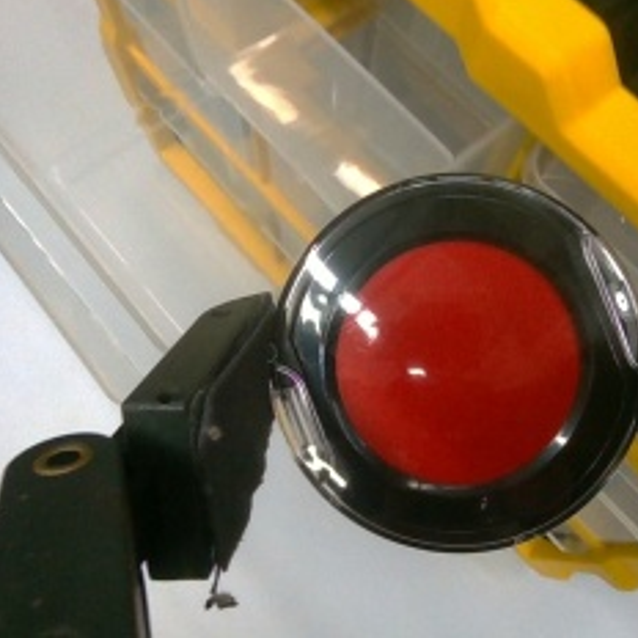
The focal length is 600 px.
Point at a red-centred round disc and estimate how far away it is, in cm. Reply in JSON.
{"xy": [457, 364], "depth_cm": 8.4}
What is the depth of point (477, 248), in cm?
8.4
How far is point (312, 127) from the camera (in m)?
0.219
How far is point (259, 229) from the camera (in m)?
0.401
